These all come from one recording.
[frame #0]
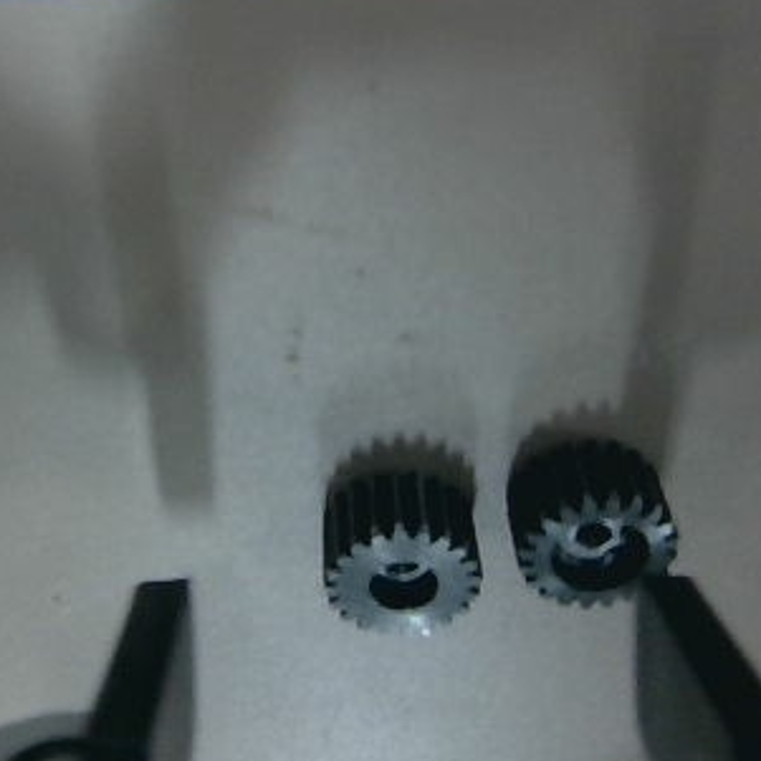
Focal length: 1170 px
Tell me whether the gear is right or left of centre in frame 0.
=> right
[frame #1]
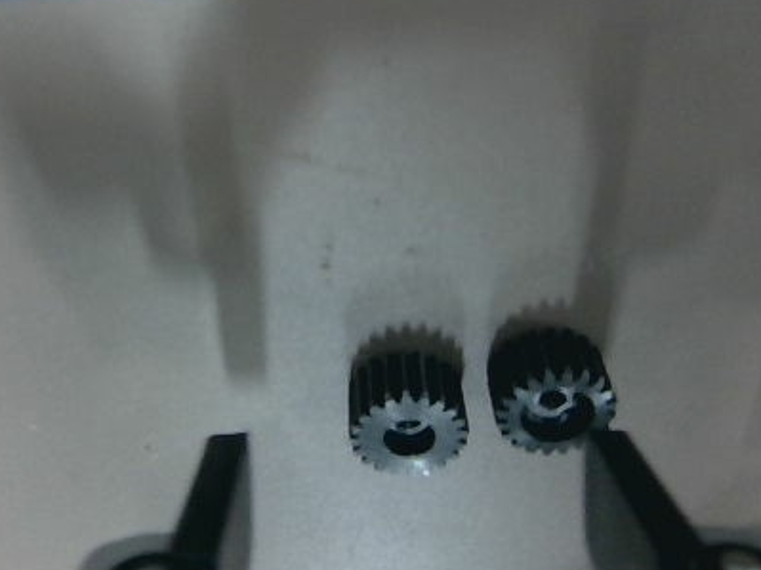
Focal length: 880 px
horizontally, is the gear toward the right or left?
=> right
